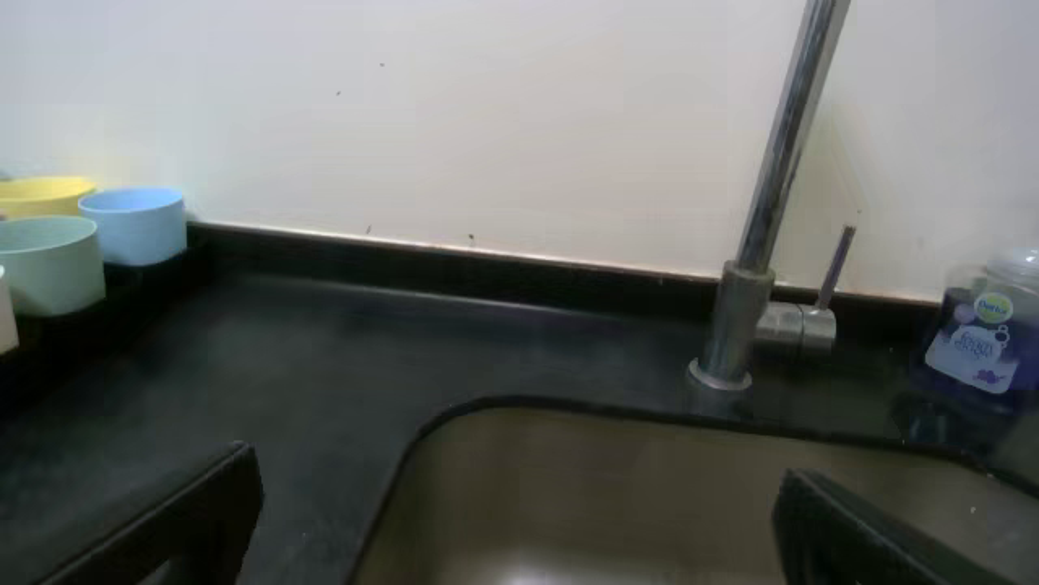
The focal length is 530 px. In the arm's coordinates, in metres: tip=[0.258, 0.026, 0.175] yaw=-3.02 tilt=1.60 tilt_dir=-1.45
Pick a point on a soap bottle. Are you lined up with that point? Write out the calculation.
Soap bottle: pixel (974, 351)
Where the gripper would land if lowered straight down: below the picture
Error right in the picture ≈ 0.339 m
Error up in the picture ≈ 0.265 m
Picture right, in the arm's axes = (cos(yaw), sin(yaw)) = (cos(-3.02), sin(-3.02)) = (-0.993, -0.121)
Picture up, in the arm's axes = (-sin(yaw), cos(yaw)) = (0.121, -0.993)
Move = error right * picture right + error up * picture up = 0.339 * (-0.993, -0.121) + 0.265 * (0.121, -0.993) = (-0.305, -0.304) m
New position = tip + move = (0.258, 0.026) + (-0.305, -0.304) = (-0.047, -0.278) m
Distance to move = sqrt((-0.305)^2 + (-0.304)^2) = 0.431 m
Lined up (within 0.02 m)? 0.431 >= 0.02, so no
